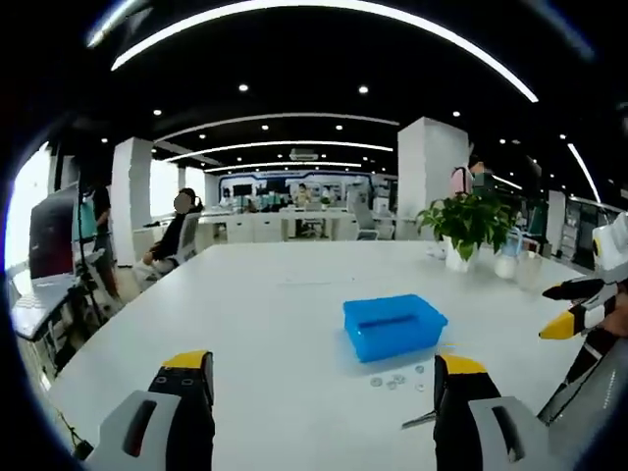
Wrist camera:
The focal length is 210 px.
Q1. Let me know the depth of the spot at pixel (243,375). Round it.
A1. 26 centimetres

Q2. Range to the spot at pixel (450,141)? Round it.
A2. 263 centimetres

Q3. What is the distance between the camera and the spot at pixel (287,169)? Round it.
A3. 484 centimetres

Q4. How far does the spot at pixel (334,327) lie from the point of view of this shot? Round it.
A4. 40 centimetres

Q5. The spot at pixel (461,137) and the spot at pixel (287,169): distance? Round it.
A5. 400 centimetres

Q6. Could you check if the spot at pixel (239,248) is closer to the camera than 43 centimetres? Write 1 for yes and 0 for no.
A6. 0

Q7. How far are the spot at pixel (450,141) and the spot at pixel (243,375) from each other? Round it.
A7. 385 centimetres

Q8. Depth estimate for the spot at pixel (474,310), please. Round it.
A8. 42 centimetres

